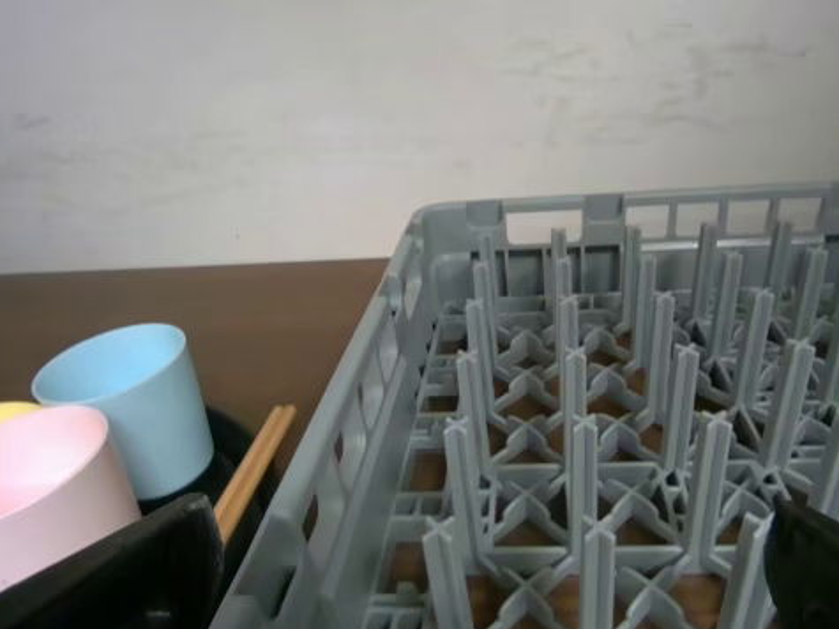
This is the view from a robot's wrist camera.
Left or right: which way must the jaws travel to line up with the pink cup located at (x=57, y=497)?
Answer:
Pretty sure it's left.
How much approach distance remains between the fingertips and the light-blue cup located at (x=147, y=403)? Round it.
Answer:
Still 19 cm.
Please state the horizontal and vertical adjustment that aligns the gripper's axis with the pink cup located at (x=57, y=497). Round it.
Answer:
You'd move 18 cm left and 10 cm down.
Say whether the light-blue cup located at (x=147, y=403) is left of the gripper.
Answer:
yes
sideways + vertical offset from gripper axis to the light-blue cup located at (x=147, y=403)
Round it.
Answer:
Shift 18 cm left and 10 cm down.
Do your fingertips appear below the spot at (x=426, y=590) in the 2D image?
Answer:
No.
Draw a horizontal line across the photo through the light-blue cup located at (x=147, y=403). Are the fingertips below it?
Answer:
Yes.
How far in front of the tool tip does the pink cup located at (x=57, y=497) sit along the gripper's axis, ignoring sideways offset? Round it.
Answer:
Looks like 11 cm.
